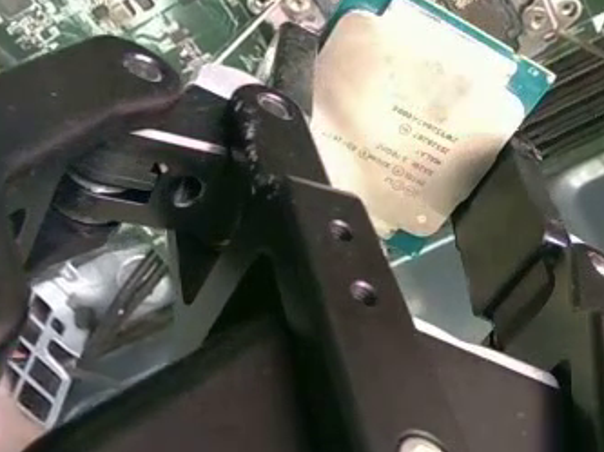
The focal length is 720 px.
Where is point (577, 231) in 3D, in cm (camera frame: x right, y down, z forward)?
(10.5, 0.2, 26.7)

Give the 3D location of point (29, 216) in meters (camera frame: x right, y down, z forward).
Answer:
(-0.033, -0.001, 0.089)

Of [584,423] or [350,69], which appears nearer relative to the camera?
[584,423]

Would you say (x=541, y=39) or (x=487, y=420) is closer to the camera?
(x=487, y=420)

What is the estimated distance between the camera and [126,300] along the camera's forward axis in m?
0.341

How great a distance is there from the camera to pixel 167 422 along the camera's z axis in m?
0.064

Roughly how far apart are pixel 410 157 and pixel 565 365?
0.061 meters

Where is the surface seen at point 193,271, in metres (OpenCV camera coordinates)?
(-0.016, 0.007, 0.110)

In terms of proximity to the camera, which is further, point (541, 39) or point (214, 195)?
point (541, 39)

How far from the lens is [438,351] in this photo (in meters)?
0.087

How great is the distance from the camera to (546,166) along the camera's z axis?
286 mm

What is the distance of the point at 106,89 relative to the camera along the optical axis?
0.096 metres

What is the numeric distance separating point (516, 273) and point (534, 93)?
3.8cm

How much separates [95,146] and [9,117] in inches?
0.49

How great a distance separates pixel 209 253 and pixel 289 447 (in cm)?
4.8

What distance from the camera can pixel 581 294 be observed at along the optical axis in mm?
108

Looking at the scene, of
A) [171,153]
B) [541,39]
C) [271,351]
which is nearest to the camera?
[271,351]

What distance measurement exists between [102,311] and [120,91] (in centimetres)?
27.8

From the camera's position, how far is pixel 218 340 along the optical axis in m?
0.077

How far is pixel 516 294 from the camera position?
0.126 metres

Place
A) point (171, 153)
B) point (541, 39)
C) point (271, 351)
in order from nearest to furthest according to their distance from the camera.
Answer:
point (271, 351) < point (171, 153) < point (541, 39)

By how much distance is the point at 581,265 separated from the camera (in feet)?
0.382
